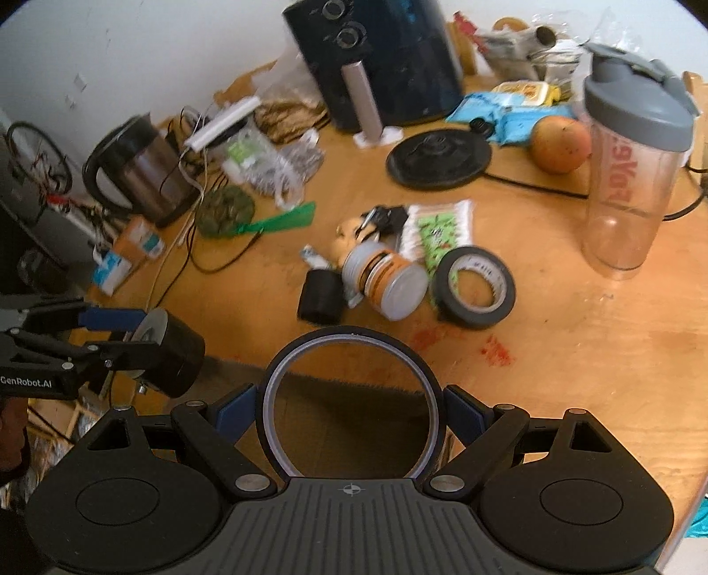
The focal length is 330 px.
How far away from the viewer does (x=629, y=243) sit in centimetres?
19.6

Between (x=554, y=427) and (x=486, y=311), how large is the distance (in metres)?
0.166

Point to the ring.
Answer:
[269,398]

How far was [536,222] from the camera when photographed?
0.930 feet

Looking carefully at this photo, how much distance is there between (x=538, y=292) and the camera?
9.60 inches

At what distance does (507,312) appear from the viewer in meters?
0.233

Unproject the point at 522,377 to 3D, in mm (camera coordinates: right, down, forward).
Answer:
(116, 48, 214)

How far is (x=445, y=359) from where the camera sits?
0.801ft

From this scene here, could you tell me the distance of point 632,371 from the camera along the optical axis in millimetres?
178

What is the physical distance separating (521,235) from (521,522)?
289 mm

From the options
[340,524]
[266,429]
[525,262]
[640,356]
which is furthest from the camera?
[525,262]

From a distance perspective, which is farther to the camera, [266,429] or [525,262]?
[525,262]

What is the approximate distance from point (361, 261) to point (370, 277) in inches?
0.65

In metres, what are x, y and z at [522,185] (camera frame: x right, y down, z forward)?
(0.174, -0.134, 0.305)

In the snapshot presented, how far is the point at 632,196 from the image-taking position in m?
0.165

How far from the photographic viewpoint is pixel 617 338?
0.196 meters

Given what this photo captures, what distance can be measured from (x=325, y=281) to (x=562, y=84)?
427 mm

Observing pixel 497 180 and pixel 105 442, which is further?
pixel 497 180
